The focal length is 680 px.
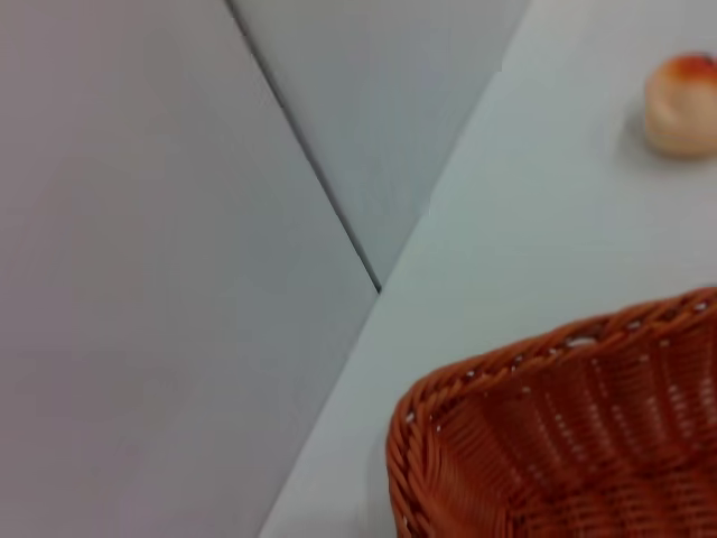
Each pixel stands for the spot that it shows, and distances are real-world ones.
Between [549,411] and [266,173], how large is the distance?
7.01 inches

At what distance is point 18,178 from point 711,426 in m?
0.309

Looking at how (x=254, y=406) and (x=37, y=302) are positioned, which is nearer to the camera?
(x=37, y=302)

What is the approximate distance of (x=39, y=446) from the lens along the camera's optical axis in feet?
0.846

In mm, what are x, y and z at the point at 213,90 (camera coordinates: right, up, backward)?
(-59, 78, -295)

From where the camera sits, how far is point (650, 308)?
31.0 centimetres

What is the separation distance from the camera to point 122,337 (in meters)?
0.282

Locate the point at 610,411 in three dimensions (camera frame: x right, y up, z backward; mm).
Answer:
(121, -66, -322)

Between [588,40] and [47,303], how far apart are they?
0.445 metres

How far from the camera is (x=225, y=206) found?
1.044 feet

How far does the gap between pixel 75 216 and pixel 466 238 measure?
0.277 m

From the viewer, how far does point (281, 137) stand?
0.342 metres

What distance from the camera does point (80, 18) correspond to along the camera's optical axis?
0.236 meters

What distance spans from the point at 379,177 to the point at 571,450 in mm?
198

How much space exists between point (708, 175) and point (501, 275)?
14.1cm

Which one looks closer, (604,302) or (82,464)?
(82,464)

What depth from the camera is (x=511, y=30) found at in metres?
0.557

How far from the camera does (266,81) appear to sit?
0.322m

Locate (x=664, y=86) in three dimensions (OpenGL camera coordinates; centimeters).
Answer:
(19.5, 11.5, -42.8)

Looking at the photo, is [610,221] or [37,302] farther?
[610,221]

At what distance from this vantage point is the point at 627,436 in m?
0.324
